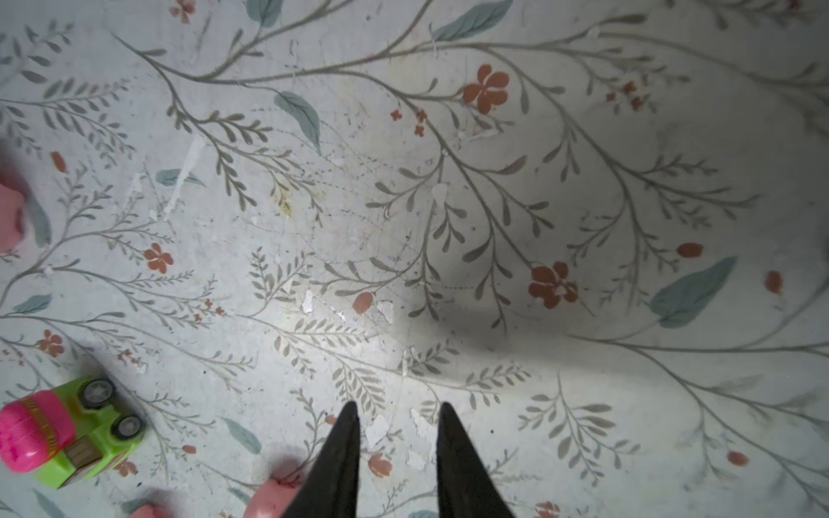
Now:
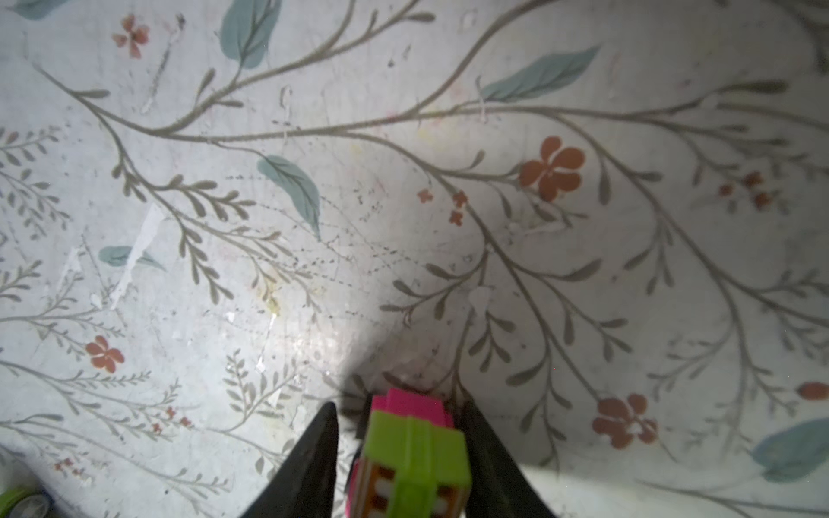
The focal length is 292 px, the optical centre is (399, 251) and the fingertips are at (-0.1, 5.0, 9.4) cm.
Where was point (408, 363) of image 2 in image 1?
[388, 248]
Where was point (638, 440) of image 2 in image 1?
[564, 300]
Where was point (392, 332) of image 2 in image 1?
[375, 224]
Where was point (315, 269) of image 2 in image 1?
[317, 178]
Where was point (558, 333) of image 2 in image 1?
[498, 216]
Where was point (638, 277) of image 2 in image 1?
[554, 168]
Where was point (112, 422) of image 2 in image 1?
[163, 315]
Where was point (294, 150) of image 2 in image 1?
[300, 86]
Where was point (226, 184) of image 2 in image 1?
[250, 115]
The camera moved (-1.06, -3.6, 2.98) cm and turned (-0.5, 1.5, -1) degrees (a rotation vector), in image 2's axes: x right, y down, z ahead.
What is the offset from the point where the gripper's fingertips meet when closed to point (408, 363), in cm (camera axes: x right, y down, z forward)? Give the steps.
In image 1: (388, 248)
Lens distortion: small
Without the rotation = (388, 248) rotated by (0.5, -1.5, 1) degrees = (380, 245)
Shift in y = 245 - 363 = -118 px
Pixels from centre = 245 - 251 = -6 px
Depth = (focal length * move down - pixels from centre * move ahead) / shift = (292 * (-3.6) - (-6) * 2.98) / (-118) = (-1051.2 - (-17.88)) / (-118) = -1033.32 / (-118) = 8.8 cm
Right of the camera ≈ 0.3 cm
Down from the camera ≈ 3.1 cm
Offset = (right, down, depth) - fingertips = (0.3, 3.1, 8.8) - (-0.1, 5.0, 9.4) = (0.4, -1.9, -0.6) cm
Is that point where the fingertips would close? no
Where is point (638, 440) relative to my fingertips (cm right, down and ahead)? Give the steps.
In image 1: (564, 300)
Lens distortion: small
Without the rotation = (564, 300) rotated by (0.5, -1.5, 1) degrees = (553, 299)
Shift in y = 299 - 440 = -141 px
Pixels from centre = 299 - 251 = 48 px
Depth = (focal length * move down - pixels from centre * move ahead) / shift = (292 * (-3.6) - 48 * 2.98) / (-141) = (-1051.2 - 143.04) / (-141) = -1194.24 / (-141) = 8.5 cm
Right of the camera ≈ 7.0 cm
Down from the camera ≈ 5.1 cm
Offset = (right, down, depth) - fingertips = (7.0, 5.1, 8.5) - (-0.1, 5.0, 9.4) = (7.1, 0.1, -0.9) cm
Is that point where the fingertips would close? no
